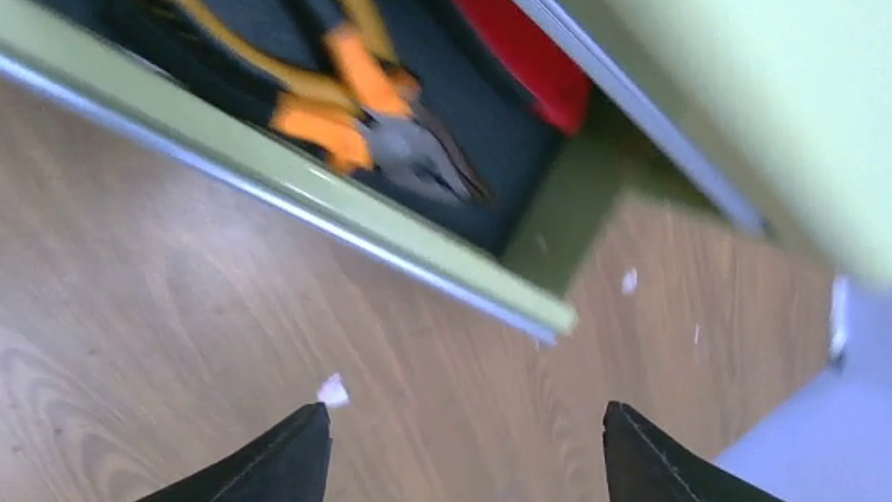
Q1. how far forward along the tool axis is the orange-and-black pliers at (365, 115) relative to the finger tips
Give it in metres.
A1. 0.138 metres.

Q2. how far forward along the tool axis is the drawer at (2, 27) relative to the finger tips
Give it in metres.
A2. 0.069 metres.

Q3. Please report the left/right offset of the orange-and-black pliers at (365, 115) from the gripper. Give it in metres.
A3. Left by 0.040 metres.

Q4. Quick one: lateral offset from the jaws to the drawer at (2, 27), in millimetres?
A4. Left by 105 millimetres.

